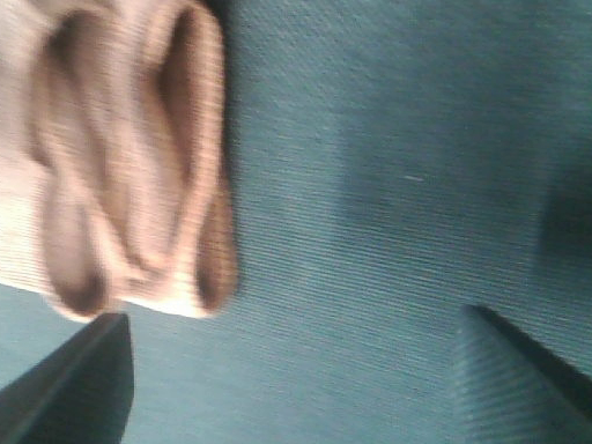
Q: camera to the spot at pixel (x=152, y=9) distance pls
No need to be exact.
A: 15 cm
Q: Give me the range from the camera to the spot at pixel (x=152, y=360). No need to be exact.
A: 23 cm
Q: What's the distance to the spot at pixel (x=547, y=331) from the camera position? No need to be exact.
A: 15 cm
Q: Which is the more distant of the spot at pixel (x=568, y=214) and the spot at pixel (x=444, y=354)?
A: the spot at pixel (x=444, y=354)
